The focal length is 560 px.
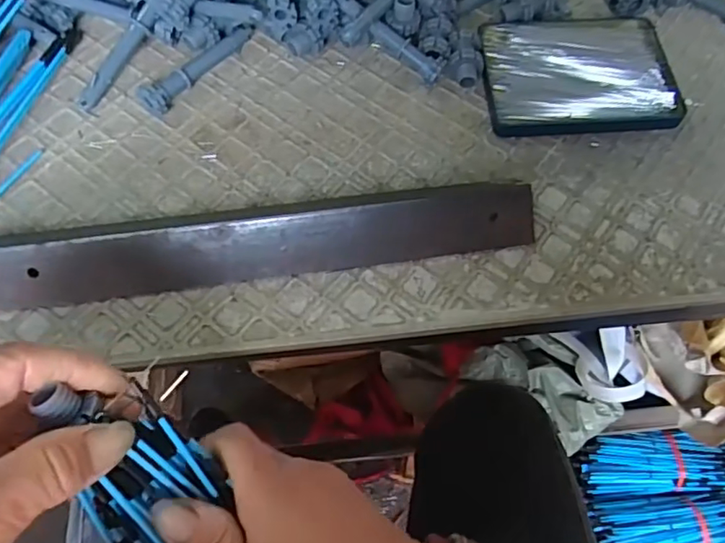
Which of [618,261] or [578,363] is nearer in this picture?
[618,261]

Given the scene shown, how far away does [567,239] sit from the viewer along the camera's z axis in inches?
13.20

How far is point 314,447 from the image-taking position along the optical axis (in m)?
1.010

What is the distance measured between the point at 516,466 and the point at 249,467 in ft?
1.101

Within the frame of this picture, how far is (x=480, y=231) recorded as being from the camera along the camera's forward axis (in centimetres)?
32.8

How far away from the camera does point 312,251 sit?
1.062 feet

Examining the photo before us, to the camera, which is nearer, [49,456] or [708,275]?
[49,456]

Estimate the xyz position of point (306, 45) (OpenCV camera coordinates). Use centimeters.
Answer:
(-3.8, -15.6, 38.8)

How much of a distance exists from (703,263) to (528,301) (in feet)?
0.363

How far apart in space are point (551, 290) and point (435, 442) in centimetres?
29.3

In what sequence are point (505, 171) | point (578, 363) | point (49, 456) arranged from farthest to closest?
point (578, 363) → point (505, 171) → point (49, 456)

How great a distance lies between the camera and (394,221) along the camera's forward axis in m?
0.322

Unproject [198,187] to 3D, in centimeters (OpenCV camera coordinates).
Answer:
(-10.2, -5.3, 35.6)

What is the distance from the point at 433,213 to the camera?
32.1cm

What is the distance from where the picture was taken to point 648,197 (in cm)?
34.6

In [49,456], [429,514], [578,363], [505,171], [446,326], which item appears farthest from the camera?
[578,363]

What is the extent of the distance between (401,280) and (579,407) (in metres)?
0.656

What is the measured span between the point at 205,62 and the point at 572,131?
0.830ft

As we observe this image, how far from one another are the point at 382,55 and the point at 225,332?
0.225 m

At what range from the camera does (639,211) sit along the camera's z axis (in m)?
0.341

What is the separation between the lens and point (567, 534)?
0.459m

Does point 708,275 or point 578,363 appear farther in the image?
point 578,363

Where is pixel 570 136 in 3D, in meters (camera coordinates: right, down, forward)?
(0.139, -0.090, 0.367)
